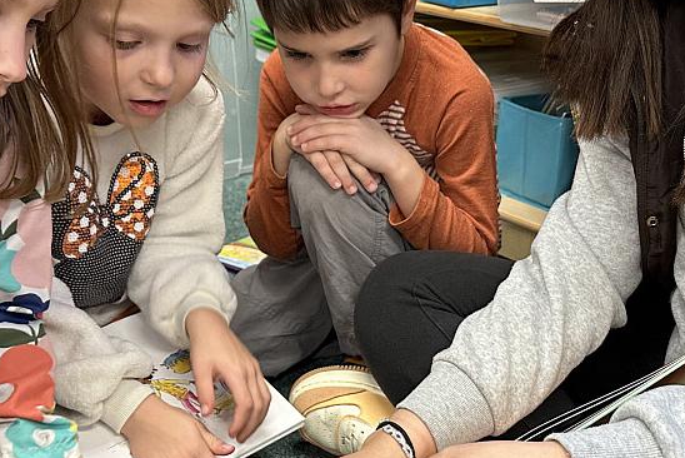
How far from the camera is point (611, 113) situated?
84 cm

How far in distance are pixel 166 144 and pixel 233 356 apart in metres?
0.25

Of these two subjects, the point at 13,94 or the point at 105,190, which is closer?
the point at 13,94

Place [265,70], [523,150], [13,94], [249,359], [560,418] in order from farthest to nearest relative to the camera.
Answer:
[523,150] > [265,70] > [249,359] > [13,94] > [560,418]

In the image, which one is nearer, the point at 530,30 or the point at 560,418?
the point at 560,418

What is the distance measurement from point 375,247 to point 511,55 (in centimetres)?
75

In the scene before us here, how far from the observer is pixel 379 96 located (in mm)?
1191

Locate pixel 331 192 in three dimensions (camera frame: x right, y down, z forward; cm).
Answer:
(-1, -4, 113)

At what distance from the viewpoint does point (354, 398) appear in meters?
1.09

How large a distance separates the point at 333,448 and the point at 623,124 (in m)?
0.48

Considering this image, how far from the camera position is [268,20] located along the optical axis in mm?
1129

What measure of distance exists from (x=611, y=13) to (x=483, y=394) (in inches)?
13.4

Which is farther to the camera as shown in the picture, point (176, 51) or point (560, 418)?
point (176, 51)

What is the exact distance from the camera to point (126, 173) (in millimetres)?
1069

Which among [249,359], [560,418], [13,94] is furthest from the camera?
[249,359]

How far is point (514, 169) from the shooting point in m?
1.57

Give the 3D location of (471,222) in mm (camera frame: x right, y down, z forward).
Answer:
(152, -8, 1158)

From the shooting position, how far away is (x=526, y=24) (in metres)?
1.45

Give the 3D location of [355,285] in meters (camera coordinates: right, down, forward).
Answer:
(0.02, 0.07, 1.15)

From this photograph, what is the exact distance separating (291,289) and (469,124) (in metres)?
0.32

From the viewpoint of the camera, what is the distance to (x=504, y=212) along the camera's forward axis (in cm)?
154

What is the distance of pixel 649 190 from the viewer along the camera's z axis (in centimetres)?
82

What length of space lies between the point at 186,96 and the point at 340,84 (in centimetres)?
17
